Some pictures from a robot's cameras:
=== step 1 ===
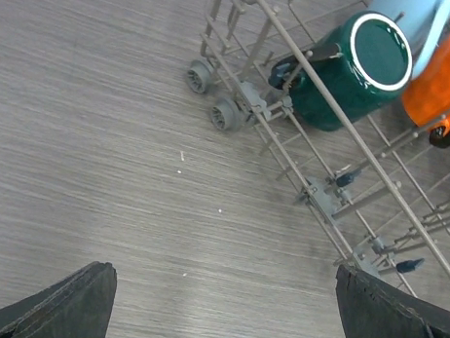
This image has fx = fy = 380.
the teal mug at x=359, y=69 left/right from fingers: 0.110 meters right
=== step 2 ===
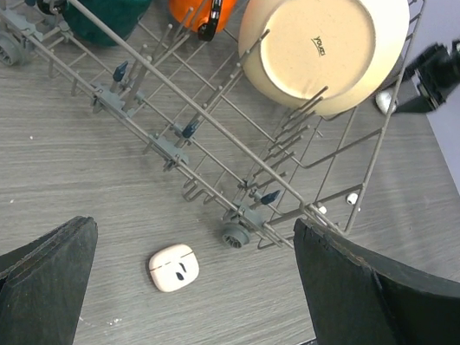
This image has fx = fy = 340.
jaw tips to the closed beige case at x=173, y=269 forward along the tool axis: 0.079 meters
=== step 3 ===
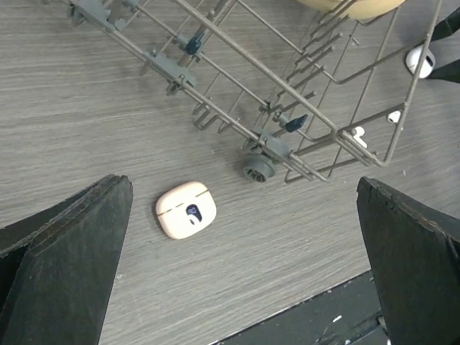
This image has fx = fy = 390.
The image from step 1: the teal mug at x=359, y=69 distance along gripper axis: 0.216 meters
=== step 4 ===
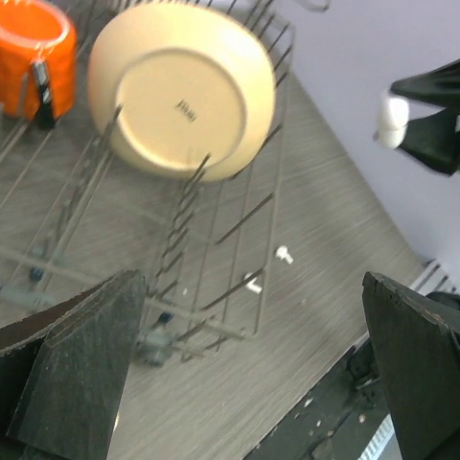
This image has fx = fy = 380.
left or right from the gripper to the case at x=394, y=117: right
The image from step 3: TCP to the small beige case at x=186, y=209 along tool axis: 0.090 meters
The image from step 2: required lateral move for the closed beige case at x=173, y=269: left
